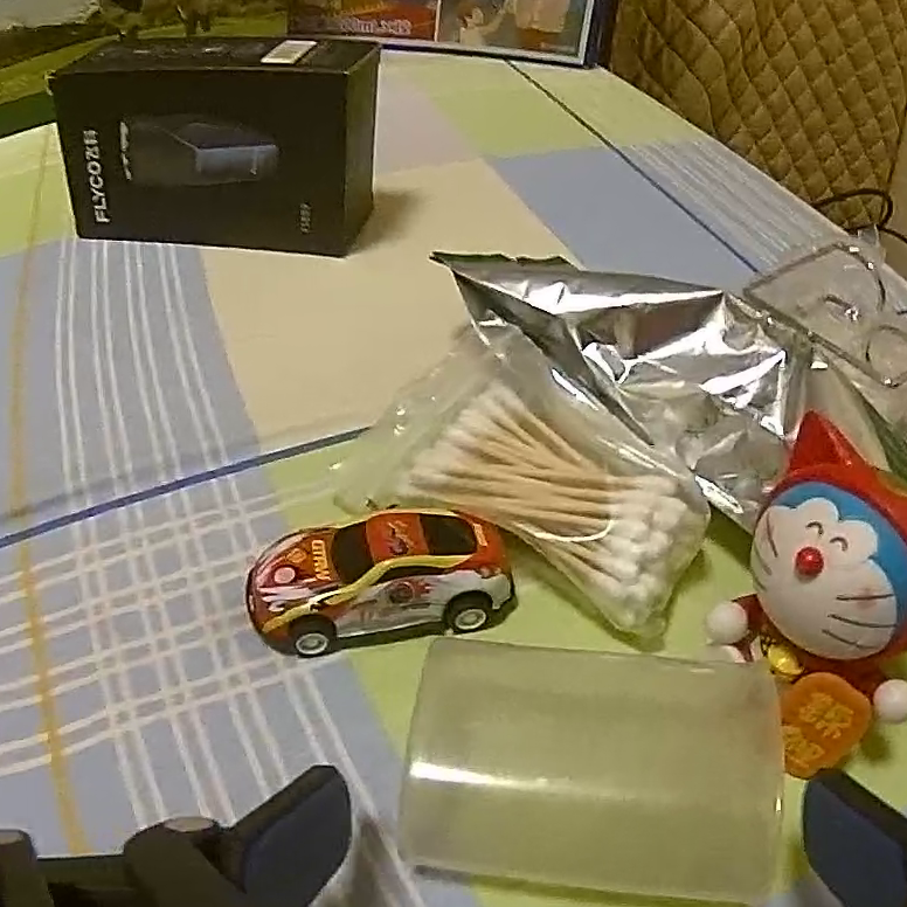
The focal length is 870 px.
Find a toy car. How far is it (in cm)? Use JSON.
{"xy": [412, 568], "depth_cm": 19.7}
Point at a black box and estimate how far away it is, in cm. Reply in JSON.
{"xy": [191, 140], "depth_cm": 27.5}
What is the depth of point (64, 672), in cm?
18.3
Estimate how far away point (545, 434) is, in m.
0.230
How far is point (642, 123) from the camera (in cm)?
45.5
